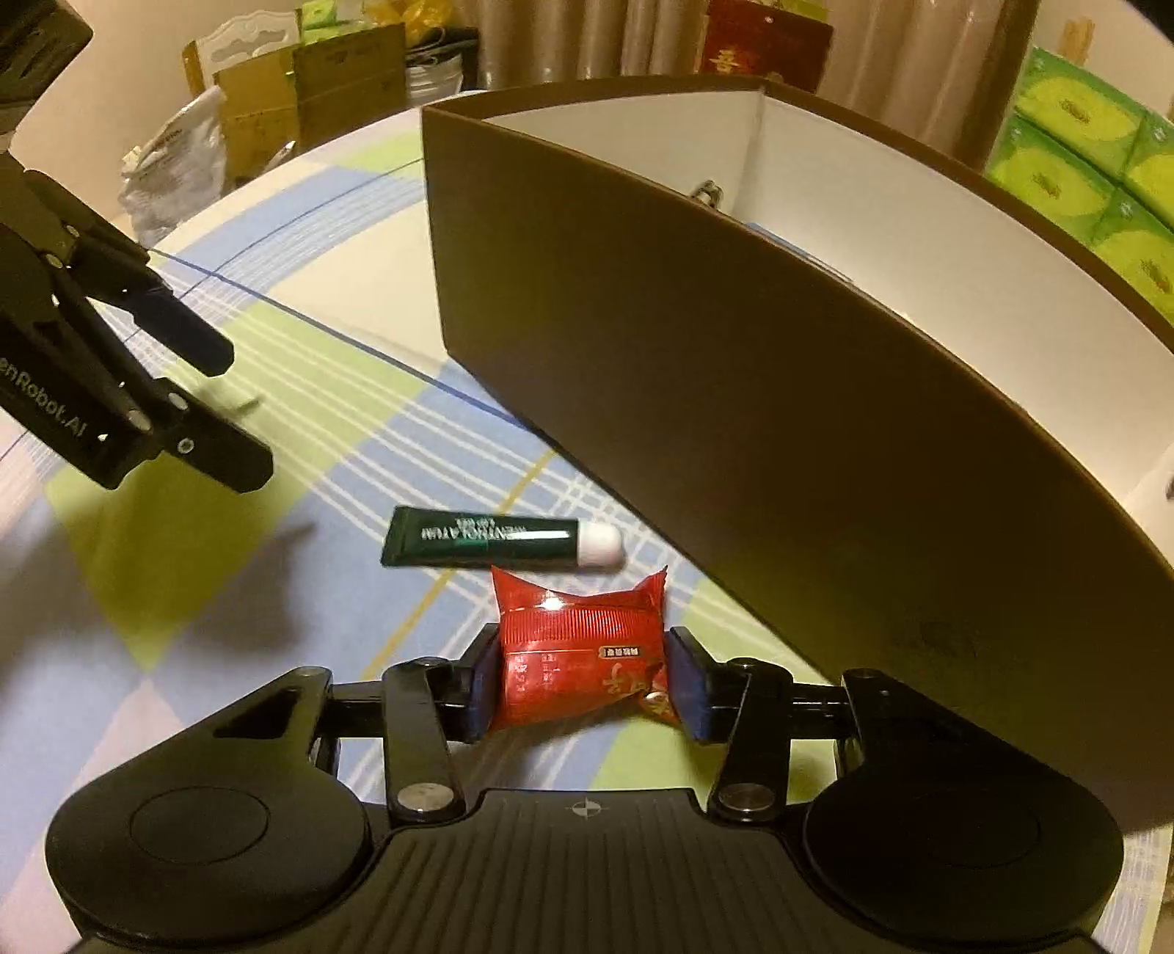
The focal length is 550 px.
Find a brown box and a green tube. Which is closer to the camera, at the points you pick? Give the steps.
Brown box: pixel (312, 94), depth ≈ 75.5 cm
Green tube: pixel (422, 538), depth ≈ 17.8 cm
Depths: 17.8 < 75.5
Closer: green tube
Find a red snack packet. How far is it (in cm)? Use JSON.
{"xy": [572, 654], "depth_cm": 12.3}
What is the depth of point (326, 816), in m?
0.049
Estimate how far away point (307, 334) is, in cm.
24.1
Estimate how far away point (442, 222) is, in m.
0.177
